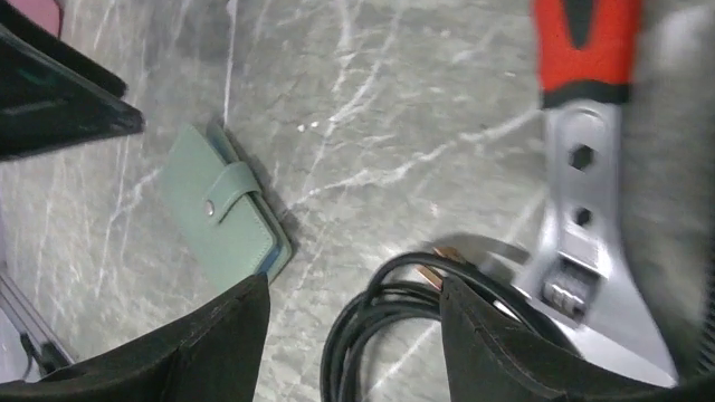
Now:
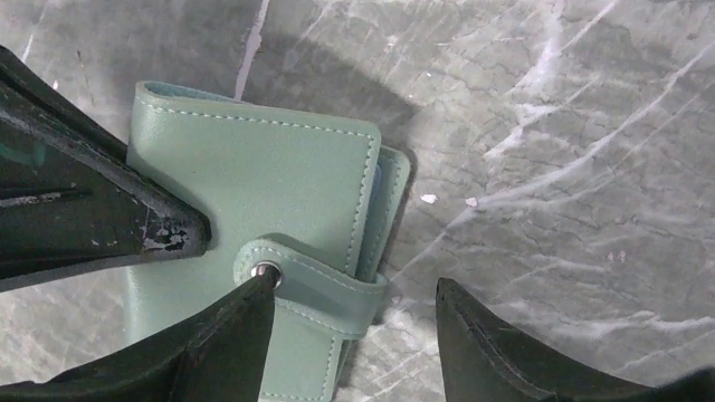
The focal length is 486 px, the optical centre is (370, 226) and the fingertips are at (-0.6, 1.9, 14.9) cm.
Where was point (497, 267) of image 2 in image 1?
[350, 152]
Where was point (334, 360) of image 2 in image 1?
[283, 243]
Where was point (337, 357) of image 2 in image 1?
[285, 240]
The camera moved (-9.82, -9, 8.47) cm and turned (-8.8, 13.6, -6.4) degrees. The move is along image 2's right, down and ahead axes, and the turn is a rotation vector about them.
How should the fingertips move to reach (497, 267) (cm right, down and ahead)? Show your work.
Same point in image 1: (350, 152)
Lens distortion: small
With the camera's turn undone = (350, 152) rotated by (8.8, -13.6, 6.4) degrees = (242, 60)
Disparity in x = 242 - 497 = -255 px
Pixels from centre = 242 - 370 = -128 px
Depth = (focal length · move right - pixels from centre · move ahead) / disparity = (486 · (-9.82) - (-128) · 8.47) / (-255) = (-4772.52 - (-1084.16)) / (-255) = -3688.36 / (-255) = 14.5 cm
Right of the camera = (x - centre x) · depth / focal length = (497 - 370) · 14.5 / 486 = 3.8 cm
Down from the camera = (y - centre y) · depth / focal length = (267 - 226) · 14.5 / 486 = 1.2 cm
Offset = (right, down, depth) - fingertips = (3.8, 1.2, 14.5) - (-0.6, 1.9, 14.9) = (4.4, -0.7, -0.4) cm
Would closing now pinch that exact spot? maybe
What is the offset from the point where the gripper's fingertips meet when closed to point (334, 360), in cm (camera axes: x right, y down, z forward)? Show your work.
Same point in image 1: (283, 243)
Lens distortion: small
With the camera's turn undone = (283, 243) rotated by (8.8, -13.6, 6.4) degrees = (158, 149)
Disparity in y = 149 - 360 = -211 px
Pixels from centre = 149 - 226 = -77 px
Depth = (focal length · move down - pixels from centre · move ahead) / disparity = (486 · (-9) - (-77) · 8.47) / (-211) = (-4374 - (-652.19)) / (-211) = -3721.81 / (-211) = 17.6 cm
Right of the camera = (x - centre x) · depth / focal length = (334 - 370) · 17.6 / 486 = -1.3 cm
Down from the camera = (y - centre y) · depth / focal length = (360 - 226) · 17.6 / 486 = 4.9 cm
Offset = (right, down, depth) - fingertips = (-1.3, 4.9, 17.6) - (-0.6, 1.9, 14.9) = (-0.7, 3.0, 2.7) cm
Would closing now pinch that exact spot? no
